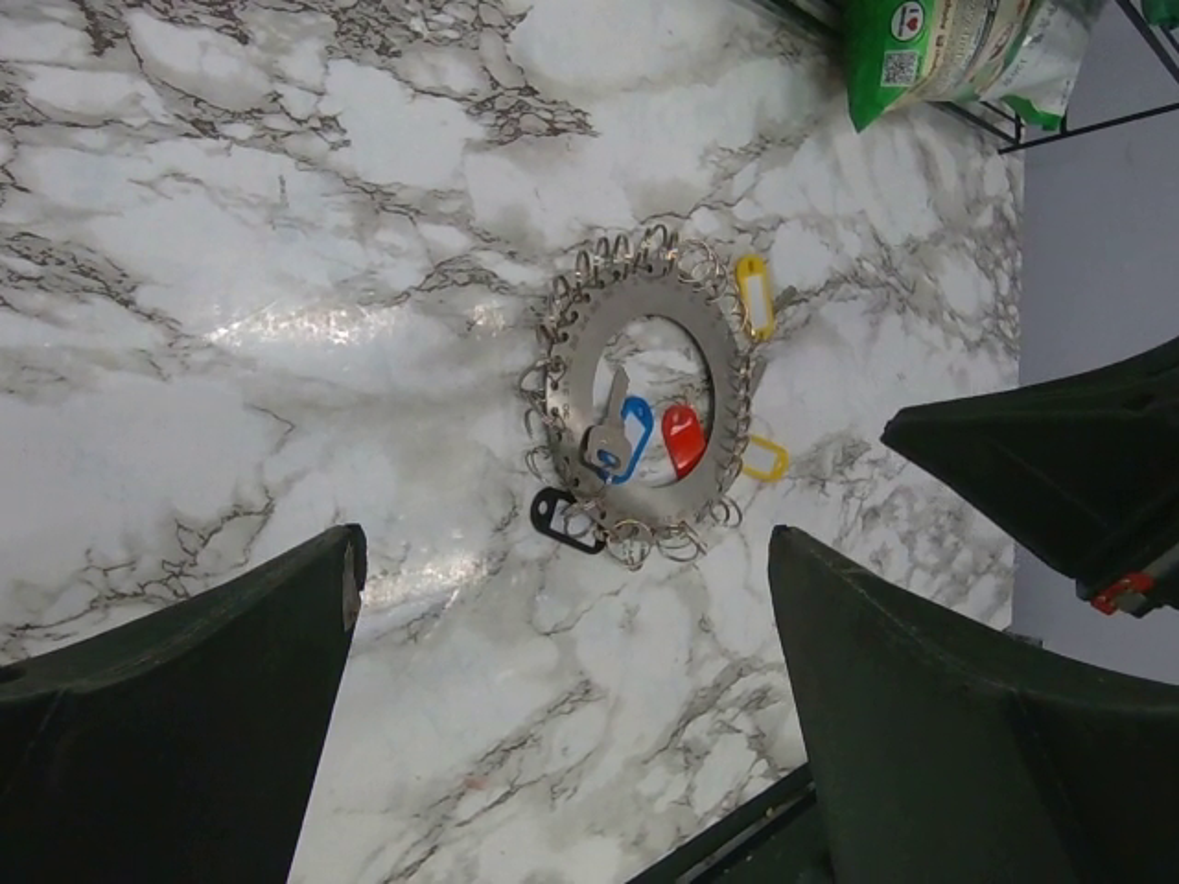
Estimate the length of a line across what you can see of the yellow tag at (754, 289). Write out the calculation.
Actual size ~ 4.7 cm
Opposite edges: (748, 257), (765, 338)
Size in pixels = sqrt((765 - 748)**2 + (338 - 257)**2) = 83 px
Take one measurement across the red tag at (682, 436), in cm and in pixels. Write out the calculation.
Actual size ~ 3.6 cm
Opposite edges: (672, 405), (693, 466)
Size in pixels = sqrt((693 - 672)**2 + (466 - 405)**2) = 65 px
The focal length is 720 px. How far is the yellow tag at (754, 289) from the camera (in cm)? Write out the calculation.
Depth = focal length * actual size / size in pixels = 720 * 4.7 / 83 = 40.8 cm
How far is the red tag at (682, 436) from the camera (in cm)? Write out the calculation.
Depth = focal length * actual size / size in pixels = 720 * 3.6 / 65 = 39.9 cm
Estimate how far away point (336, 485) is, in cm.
26.1
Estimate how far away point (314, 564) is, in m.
0.123
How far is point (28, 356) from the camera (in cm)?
20.1
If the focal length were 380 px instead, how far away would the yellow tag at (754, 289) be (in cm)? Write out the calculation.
Depth = focal length * actual size / size in pixels = 380 * 4.7 / 83 = 21.5 cm
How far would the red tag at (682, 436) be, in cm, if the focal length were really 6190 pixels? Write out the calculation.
Depth = focal length * actual size / size in pixels = 6190 * 3.6 / 65 = 342.8 cm
